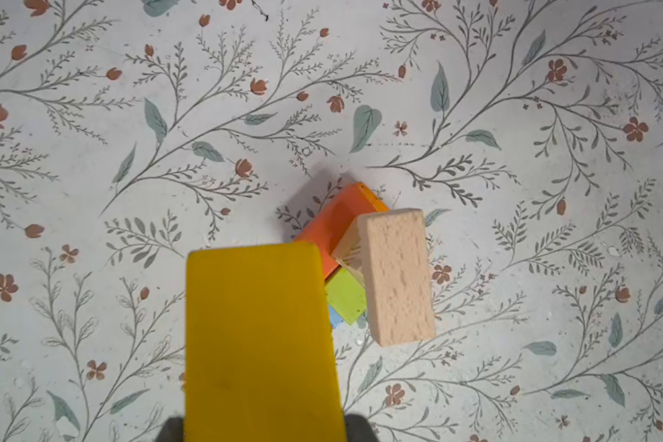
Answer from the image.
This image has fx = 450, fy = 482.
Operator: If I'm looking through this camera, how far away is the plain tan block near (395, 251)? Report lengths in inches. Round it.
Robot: 9
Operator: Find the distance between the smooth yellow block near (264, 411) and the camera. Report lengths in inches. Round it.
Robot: 3
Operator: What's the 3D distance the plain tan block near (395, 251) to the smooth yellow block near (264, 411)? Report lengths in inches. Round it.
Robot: 6
